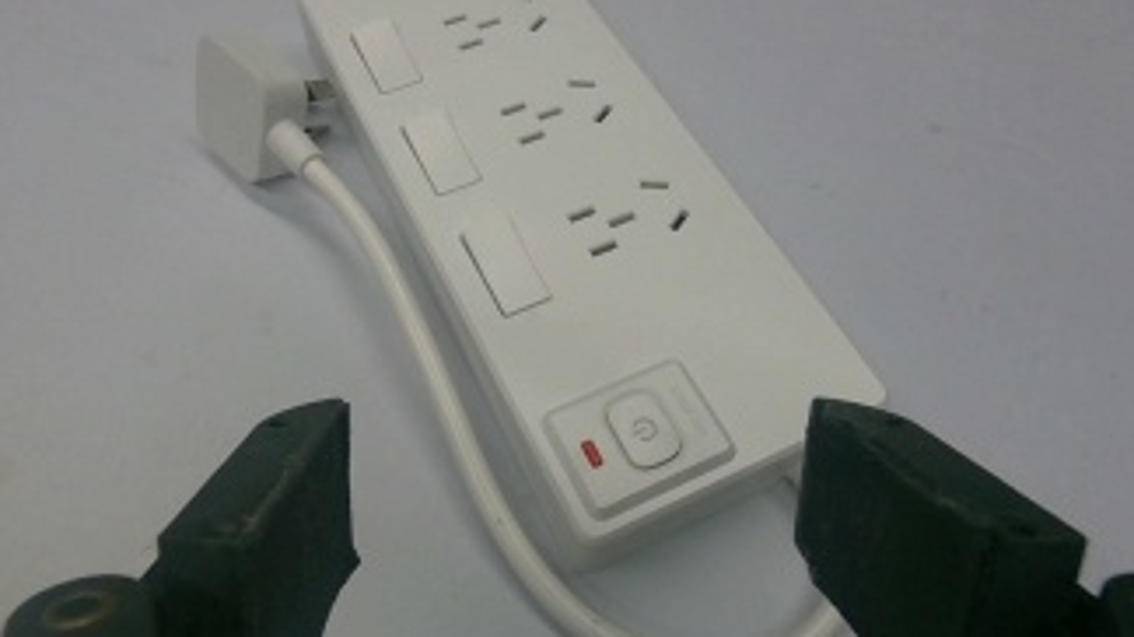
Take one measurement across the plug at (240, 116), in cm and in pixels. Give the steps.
Real size: about 3.8 cm
Endpoints: (219, 160), (272, 53)
Apparent size = sqrt((272 - 219)^2 + (160 - 53)^2) = 119 px
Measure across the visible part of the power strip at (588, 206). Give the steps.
Real size: about 8.6 cm
Endpoints: (435, 286), (699, 150)
Apparent size = sqrt((699 - 435)^2 + (286 - 150)^2) = 297 px
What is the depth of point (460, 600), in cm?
18.9
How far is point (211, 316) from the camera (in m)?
0.23
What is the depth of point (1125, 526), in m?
0.20
